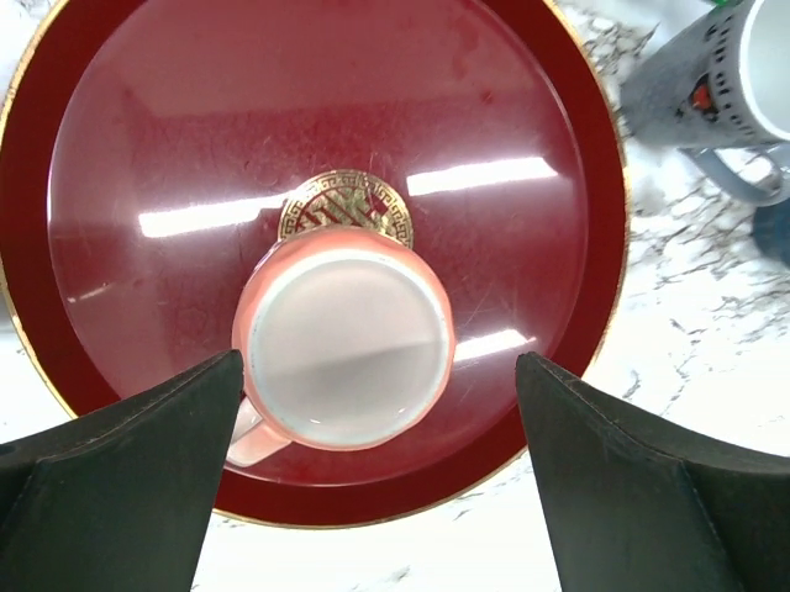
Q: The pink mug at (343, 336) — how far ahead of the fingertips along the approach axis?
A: 19 millimeters
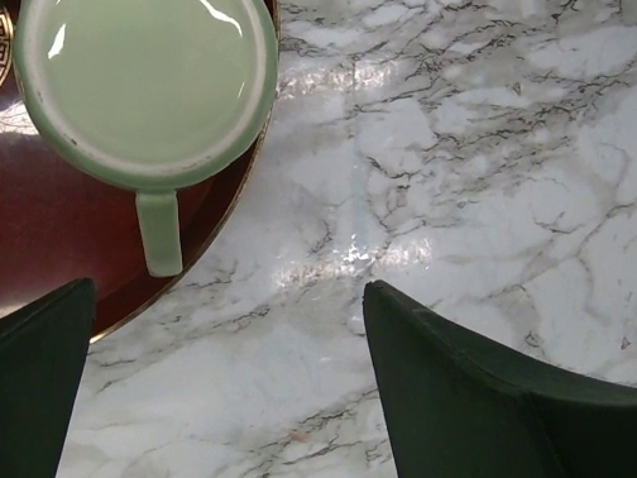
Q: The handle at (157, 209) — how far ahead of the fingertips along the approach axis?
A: 34 millimeters
